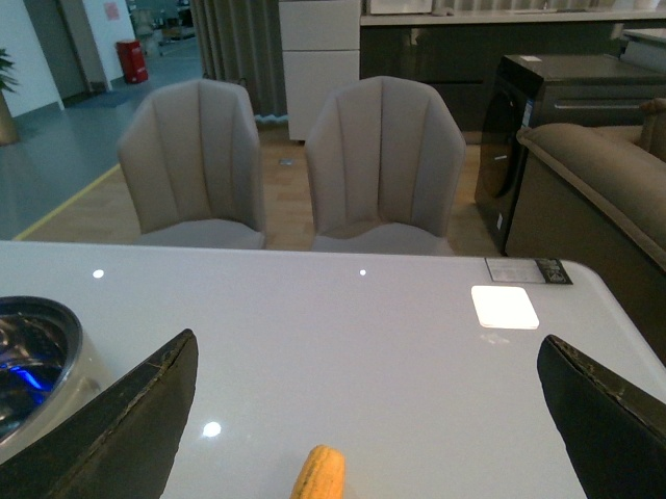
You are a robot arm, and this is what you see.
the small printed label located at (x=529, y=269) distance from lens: 74cm
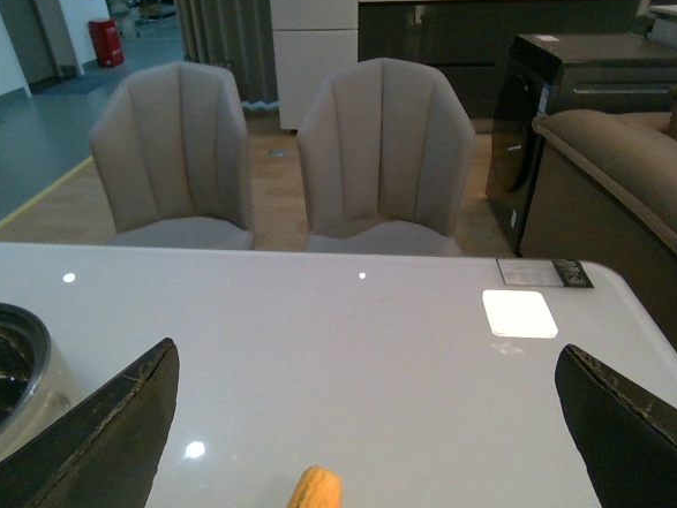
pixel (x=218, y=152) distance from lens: 119cm
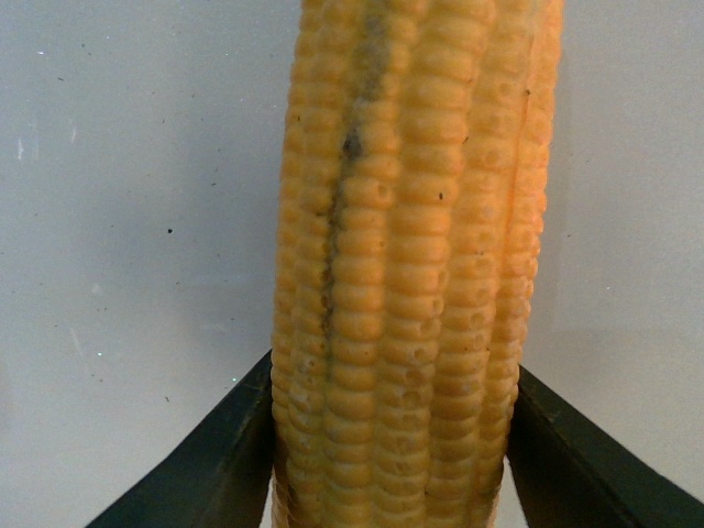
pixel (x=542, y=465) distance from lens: 8cm
